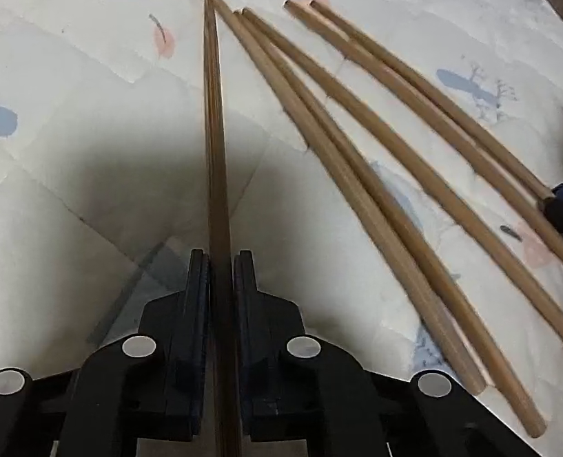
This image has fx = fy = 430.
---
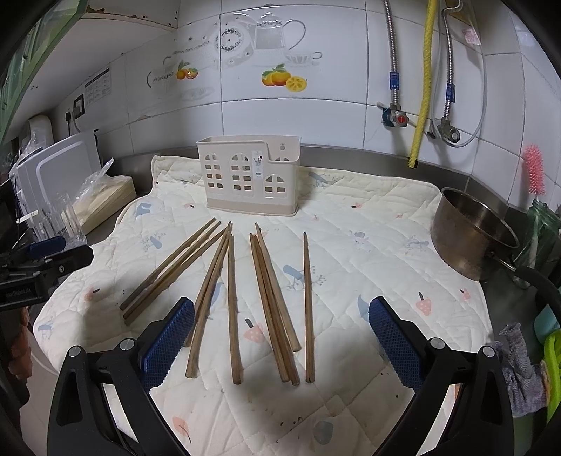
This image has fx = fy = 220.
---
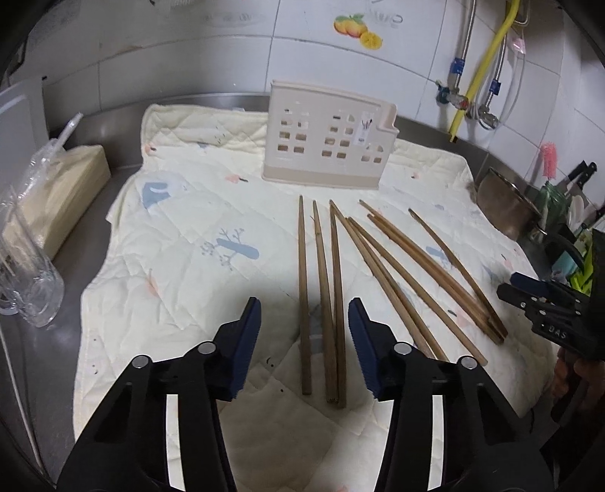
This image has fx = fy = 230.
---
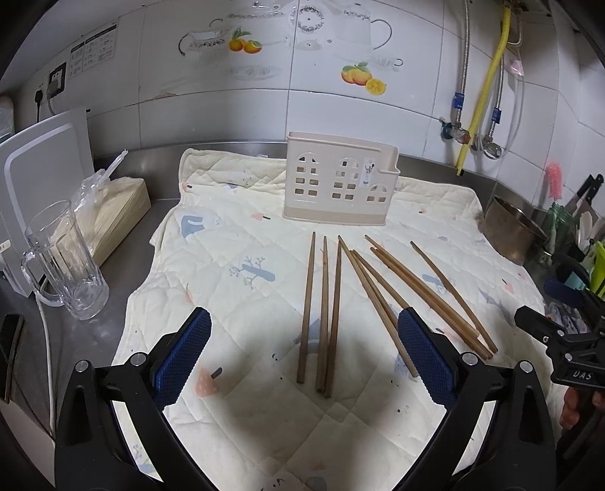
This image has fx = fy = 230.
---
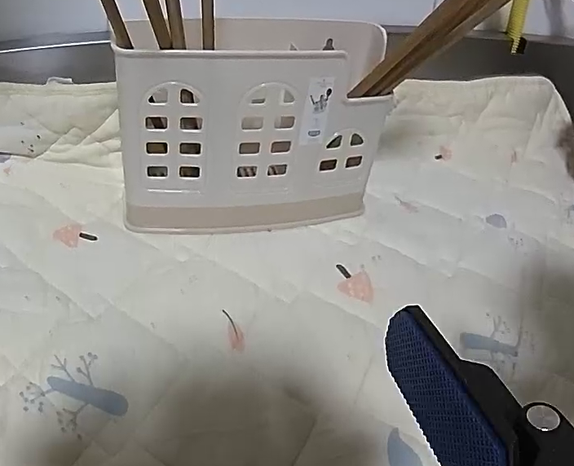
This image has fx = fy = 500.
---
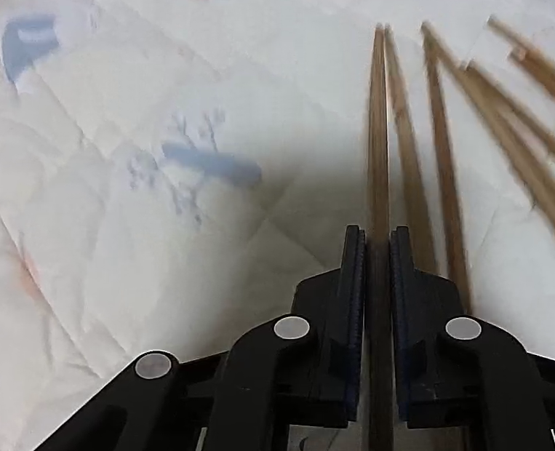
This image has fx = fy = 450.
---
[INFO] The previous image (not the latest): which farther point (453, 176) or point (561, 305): Point (453, 176)
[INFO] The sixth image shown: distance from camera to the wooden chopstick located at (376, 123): 7.8 inches
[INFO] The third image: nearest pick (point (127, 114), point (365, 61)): Point (127, 114)
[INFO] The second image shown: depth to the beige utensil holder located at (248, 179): 15.0 inches
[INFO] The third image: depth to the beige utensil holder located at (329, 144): 11.8 inches
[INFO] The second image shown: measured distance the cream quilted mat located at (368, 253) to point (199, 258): 10.3 inches
